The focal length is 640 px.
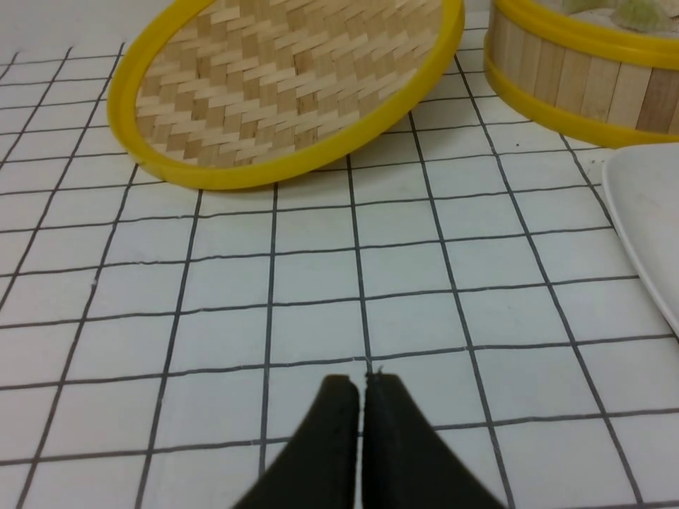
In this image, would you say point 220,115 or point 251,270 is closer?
point 251,270

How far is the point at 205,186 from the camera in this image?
394 mm

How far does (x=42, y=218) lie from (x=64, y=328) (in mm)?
102

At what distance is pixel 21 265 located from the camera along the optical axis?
0.361 metres

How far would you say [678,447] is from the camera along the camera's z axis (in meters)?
0.255

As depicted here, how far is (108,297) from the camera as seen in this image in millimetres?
338

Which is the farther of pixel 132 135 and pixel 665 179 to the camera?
pixel 132 135

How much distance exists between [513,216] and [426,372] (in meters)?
0.125

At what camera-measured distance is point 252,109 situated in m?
0.454

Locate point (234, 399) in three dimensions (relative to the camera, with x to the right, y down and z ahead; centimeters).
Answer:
(-4.7, 6.5, 28.4)

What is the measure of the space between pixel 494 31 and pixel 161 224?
0.269m

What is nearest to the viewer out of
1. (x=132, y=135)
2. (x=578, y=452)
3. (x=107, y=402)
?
(x=578, y=452)

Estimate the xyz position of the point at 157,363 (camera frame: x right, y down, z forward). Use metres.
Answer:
(-0.086, 0.051, 0.303)

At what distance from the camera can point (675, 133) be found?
386 millimetres

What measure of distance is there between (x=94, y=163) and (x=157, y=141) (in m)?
0.044

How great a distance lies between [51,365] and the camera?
30.5cm

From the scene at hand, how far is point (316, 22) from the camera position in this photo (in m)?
0.495

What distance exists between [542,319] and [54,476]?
227 millimetres

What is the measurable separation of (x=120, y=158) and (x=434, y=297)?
9.61 inches

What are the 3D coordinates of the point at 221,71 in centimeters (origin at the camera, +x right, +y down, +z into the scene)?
(-9.0, -13.9, 49.0)

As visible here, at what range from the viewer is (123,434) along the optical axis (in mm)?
274

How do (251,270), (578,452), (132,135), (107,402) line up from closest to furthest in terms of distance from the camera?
1. (578,452)
2. (107,402)
3. (251,270)
4. (132,135)

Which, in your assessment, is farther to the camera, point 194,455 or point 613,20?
point 613,20
